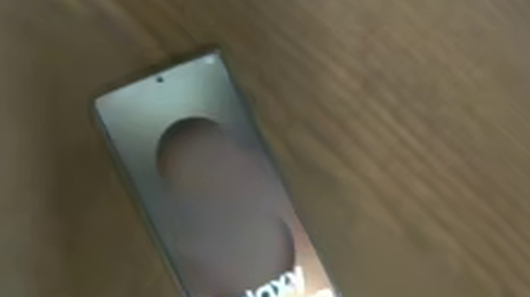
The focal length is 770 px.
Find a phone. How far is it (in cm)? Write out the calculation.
Location: (262, 293)
Edge pixels: (157, 244), (280, 184)
Size in pixels = √((280 − 157)² + (244 − 184)²) = 137 px
Actual size ≈ 7.3 cm
Depth = focal length × actual size / size in pixels = 770 × 7.3 / 137 = 41.0 cm
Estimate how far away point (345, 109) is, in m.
0.463
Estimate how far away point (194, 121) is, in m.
0.403
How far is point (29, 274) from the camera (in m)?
0.357
